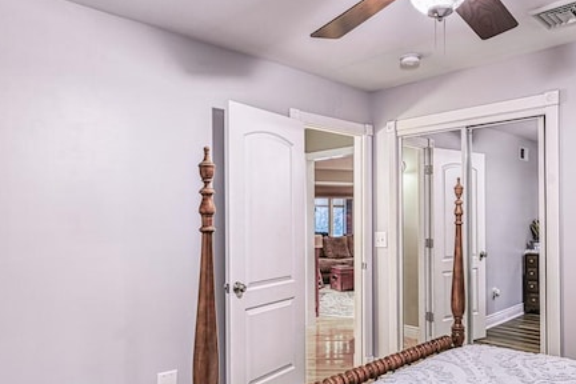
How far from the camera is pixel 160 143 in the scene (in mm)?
2659

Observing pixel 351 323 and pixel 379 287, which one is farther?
pixel 351 323

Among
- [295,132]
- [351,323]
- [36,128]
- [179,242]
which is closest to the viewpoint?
[36,128]

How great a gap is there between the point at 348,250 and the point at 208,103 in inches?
272

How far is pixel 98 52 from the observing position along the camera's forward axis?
8.08 feet

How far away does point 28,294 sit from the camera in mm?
2200

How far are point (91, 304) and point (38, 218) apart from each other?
491mm

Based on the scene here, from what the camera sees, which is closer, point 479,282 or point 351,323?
point 479,282

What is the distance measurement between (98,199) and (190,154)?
583 mm

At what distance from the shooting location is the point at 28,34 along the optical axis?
2266mm

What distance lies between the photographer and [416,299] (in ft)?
11.9

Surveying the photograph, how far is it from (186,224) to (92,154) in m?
0.62

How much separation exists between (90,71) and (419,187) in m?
2.45

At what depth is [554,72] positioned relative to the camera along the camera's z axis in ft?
9.22

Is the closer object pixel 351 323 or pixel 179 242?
pixel 179 242

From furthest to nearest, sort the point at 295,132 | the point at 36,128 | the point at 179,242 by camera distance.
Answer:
the point at 295,132 > the point at 179,242 > the point at 36,128

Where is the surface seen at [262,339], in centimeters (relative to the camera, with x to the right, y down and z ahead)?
(-16, 93, 288)

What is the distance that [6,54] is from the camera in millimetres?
2205

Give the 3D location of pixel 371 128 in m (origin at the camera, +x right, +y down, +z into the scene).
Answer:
(0.72, -0.54, 3.89)

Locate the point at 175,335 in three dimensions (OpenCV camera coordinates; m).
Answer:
(-0.64, 0.82, 2.66)

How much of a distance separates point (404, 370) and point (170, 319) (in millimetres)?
1385

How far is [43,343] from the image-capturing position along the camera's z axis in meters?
2.22

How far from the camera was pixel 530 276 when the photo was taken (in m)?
2.93
